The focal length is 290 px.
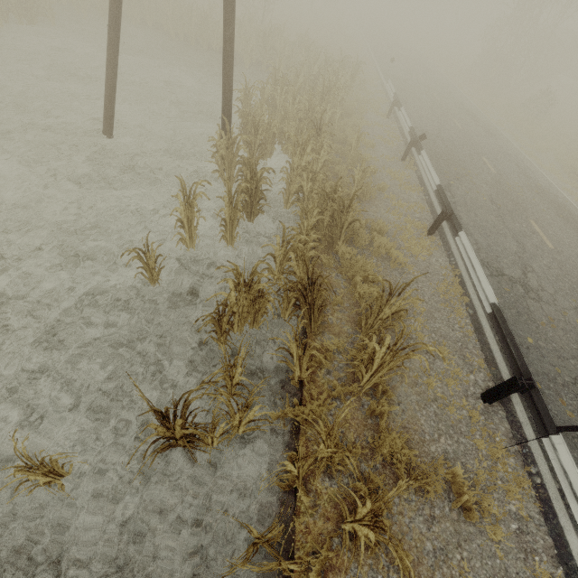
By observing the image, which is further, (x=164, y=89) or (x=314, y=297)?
(x=164, y=89)

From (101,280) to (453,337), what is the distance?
7.49m

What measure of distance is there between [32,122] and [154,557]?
1181 centimetres

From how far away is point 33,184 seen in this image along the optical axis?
7.20 m

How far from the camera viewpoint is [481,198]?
10688mm

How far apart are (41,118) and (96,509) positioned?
36.8 feet

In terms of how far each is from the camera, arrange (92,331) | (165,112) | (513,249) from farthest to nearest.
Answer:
1. (165,112)
2. (513,249)
3. (92,331)

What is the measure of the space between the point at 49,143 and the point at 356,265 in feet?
31.1

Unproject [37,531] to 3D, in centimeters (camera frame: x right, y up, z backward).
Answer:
(-301, -290, -345)

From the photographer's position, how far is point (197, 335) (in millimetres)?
5445

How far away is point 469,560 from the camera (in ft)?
12.6

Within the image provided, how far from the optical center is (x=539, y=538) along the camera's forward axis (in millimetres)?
4137

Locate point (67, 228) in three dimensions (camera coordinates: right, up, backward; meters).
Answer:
(-5.00, 1.37, -6.52)

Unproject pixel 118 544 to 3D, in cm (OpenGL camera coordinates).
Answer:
(-207, -310, -351)

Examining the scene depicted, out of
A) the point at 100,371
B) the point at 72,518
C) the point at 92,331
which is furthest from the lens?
the point at 92,331

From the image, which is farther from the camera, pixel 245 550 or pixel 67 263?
pixel 67 263

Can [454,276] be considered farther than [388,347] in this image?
Yes

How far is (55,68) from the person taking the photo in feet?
38.0

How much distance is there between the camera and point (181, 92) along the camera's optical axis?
1263cm

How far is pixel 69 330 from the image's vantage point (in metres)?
5.06

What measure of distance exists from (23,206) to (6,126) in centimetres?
403

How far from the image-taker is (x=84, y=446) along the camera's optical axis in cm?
405
